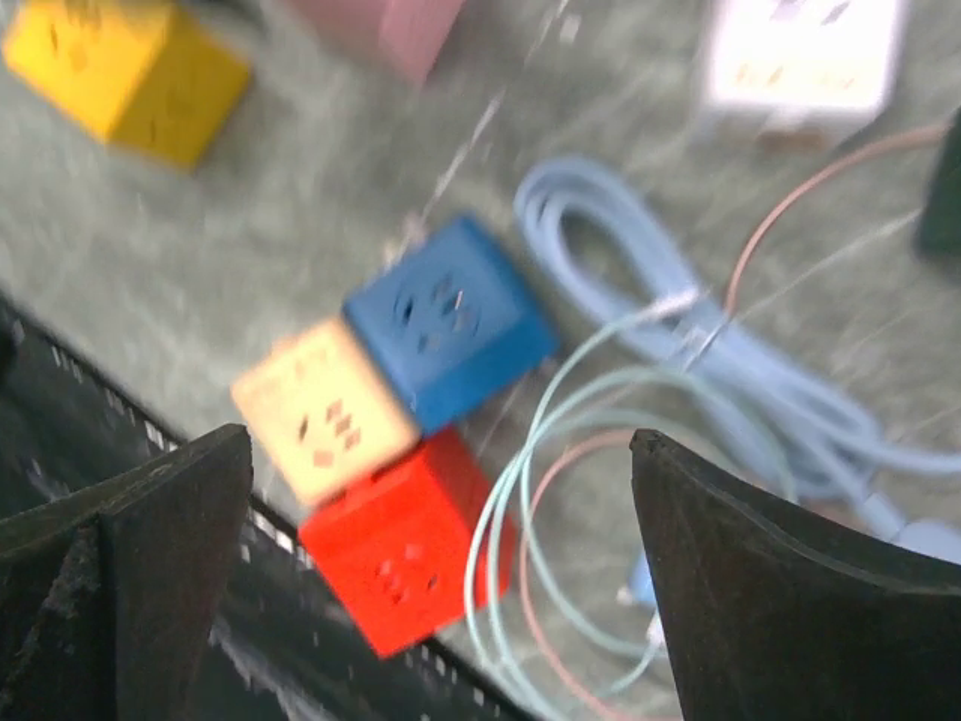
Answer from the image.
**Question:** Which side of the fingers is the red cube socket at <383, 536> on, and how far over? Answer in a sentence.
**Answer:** Measured left/right from the fingertips, the red cube socket at <383, 536> sits 0.9 inches left.

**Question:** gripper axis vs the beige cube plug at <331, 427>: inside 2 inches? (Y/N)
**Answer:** N.

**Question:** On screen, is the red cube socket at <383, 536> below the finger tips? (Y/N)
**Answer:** Y.

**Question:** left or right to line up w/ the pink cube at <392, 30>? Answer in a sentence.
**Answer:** To bring the tool in line with the pink cube at <392, 30>, nudge it left.

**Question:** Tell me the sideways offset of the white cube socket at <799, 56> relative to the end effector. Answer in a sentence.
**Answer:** The TCP must translate sideways to align with the white cube socket at <799, 56>, by 4.4 inches right.

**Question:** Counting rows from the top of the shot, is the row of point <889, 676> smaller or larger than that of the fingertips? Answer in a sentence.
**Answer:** The row number is larger for point <889, 676>.

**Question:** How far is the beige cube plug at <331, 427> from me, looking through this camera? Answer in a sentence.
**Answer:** The distance between the lens and the beige cube plug at <331, 427> is 9.6 inches.

